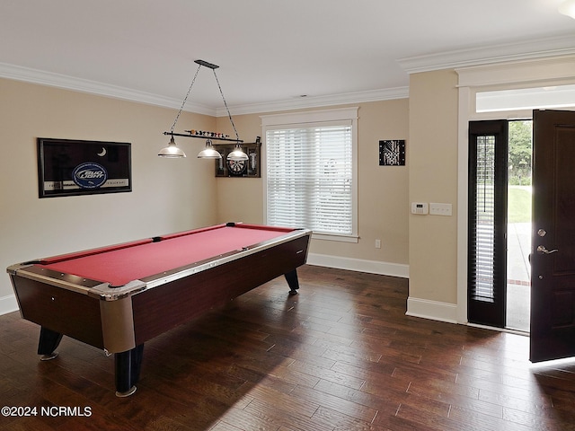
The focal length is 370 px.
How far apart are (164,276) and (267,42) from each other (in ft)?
7.06

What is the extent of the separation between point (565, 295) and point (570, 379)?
0.63m

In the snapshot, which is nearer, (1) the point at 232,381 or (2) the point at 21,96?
(1) the point at 232,381

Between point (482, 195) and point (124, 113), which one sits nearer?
point (482, 195)

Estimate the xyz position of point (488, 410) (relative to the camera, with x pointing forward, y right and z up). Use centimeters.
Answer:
(238, 128, -124)

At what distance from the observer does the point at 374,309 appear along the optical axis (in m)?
4.17

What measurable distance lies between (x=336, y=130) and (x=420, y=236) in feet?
8.12

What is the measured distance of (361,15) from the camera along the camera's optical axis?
2730 mm

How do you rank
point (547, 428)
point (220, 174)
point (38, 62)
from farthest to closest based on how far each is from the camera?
point (220, 174), point (38, 62), point (547, 428)

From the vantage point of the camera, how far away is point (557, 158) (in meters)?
2.90

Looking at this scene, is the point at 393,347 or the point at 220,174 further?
the point at 220,174

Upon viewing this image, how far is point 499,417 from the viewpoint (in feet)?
7.62

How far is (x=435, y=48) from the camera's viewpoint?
11.4 feet

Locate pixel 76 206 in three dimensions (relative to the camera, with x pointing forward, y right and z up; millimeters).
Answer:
(4680, -2632, 118)

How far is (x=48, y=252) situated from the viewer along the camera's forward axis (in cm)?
446

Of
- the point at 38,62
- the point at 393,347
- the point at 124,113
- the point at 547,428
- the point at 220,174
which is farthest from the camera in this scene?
the point at 220,174

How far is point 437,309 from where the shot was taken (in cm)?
387

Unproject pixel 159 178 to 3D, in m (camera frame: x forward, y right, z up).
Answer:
(5.75, -1.97, 0.57)

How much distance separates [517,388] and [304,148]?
4.37m

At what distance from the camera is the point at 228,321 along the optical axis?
389 centimetres

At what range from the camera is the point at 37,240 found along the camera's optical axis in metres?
4.34

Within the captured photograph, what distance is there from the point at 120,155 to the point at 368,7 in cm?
386

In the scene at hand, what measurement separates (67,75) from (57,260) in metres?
2.48
